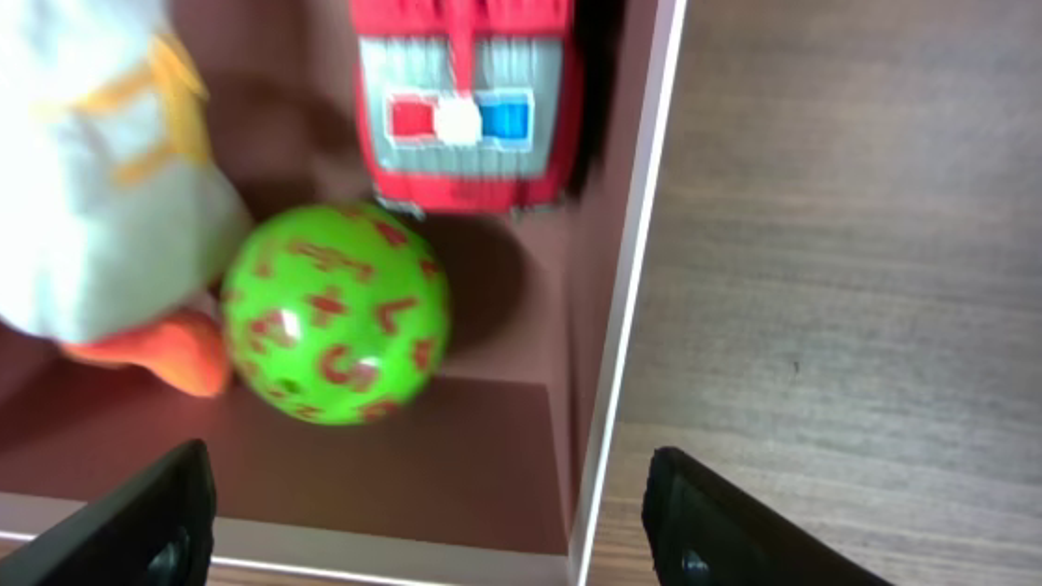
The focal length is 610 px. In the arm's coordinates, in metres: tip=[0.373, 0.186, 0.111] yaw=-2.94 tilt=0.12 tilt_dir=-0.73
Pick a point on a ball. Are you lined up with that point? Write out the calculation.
Ball: at (336, 290)
Going straight down, the gripper lands at: (466, 239)
Gap right in the image ≈ -0.030 m
Gap up in the image ≈ 0.005 m (measured in the arm's xy plane; from this camera angle, the point appears below the landing spot)
Image right, in the arm's axes = (cos(yaw), sin(yaw)) = (cos(-2.94), sin(-2.94)) = (-0.980, -0.200)
Image up, in the arm's axes = (-sin(yaw), cos(yaw)) = (0.200, -0.980)
Move = gap right · image right + gap up · image up = -0.030 · (-0.980, -0.200) + 0.005 · (0.200, -0.980) = (0.030, 0.001) m
Goal = tip + move = (0.373, 0.186) + (0.030, 0.001) = (0.403, 0.187) m
Length of the move = √(0.030² + 0.001²) = 0.030 m
Lined up (within 0.02 m)? 0.030 ≥ 0.02, so no
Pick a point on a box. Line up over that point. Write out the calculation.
Box: at (442, 495)
Going straight down, the gripper lands at: (466, 239)
Gap right in the image ≈ -0.003 m
Gap up in the image ≈ -0.055 m
Image right, in the arm's axes = (cos(yaw), sin(yaw)) = (cos(-2.94), sin(-2.94)) = (-0.980, -0.200)
Image up, in the arm's axes = (-sin(yaw), cos(yaw)) = (0.200, -0.980)
Move = gap right · image right + gap up · image up = -0.003 · (-0.980, -0.200) + (-0.055) · (0.200, -0.980) = (-0.008, 0.054) m
Goal = tip + move = (0.373, 0.186) + (-0.008, 0.054) = (0.365, 0.240) m
Length of the move = √((-0.008)² + 0.054²) = 0.055 m
Already lined up (within 0.02 m)? 0.055 ≥ 0.02, so no
